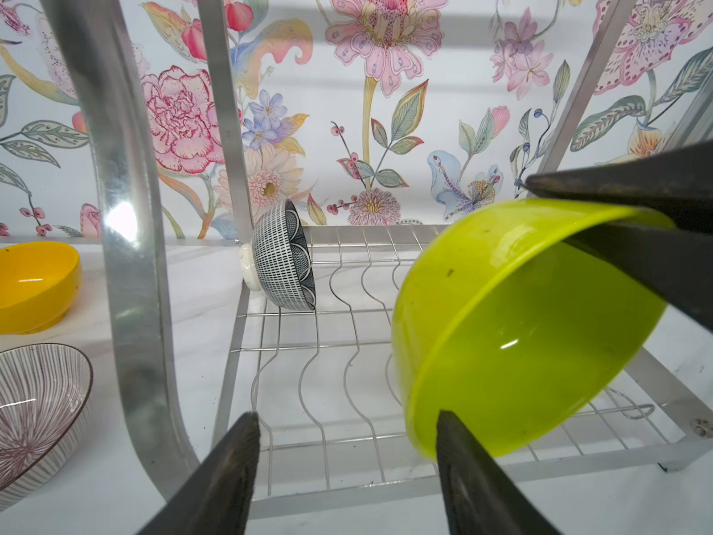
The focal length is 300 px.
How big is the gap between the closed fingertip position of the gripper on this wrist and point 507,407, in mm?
94

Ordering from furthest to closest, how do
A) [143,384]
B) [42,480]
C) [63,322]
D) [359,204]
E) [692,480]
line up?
[359,204] → [63,322] → [692,480] → [42,480] → [143,384]

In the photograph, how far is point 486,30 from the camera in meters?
0.391

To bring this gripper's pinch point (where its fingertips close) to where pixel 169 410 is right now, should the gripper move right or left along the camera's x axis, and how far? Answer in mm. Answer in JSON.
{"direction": "left", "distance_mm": 79}

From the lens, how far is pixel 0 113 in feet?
1.237

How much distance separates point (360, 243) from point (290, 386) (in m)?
0.194

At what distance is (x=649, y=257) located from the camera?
0.252 feet

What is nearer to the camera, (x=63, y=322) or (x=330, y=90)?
(x=63, y=322)

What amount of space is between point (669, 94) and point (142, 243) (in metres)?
0.684

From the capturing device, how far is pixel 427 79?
418 millimetres

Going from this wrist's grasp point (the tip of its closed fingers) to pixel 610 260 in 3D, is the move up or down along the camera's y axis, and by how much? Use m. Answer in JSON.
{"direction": "up", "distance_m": 0.051}

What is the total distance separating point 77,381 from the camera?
0.238 metres

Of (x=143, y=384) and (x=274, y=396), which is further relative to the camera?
(x=274, y=396)

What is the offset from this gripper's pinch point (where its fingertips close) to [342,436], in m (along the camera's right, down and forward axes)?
(-0.009, 0.089, 0.169)

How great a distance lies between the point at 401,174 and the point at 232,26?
0.295 metres

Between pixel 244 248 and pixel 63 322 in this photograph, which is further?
pixel 63 322

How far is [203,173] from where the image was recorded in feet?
1.483

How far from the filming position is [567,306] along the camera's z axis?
14.4 centimetres

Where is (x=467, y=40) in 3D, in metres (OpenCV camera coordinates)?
(0.147, -0.282, 0.396)

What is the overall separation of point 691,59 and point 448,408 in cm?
61.3

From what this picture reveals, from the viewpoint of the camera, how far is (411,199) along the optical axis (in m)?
0.519

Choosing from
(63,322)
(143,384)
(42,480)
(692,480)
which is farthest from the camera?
(63,322)

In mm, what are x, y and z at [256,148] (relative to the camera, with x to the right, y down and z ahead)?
(-151, -167, 443)

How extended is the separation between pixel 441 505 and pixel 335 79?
0.455 metres

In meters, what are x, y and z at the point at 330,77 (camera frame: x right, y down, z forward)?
(-0.036, -0.243, 0.404)

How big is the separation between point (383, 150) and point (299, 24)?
0.619 ft

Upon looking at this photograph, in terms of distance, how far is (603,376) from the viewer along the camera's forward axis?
13.7cm
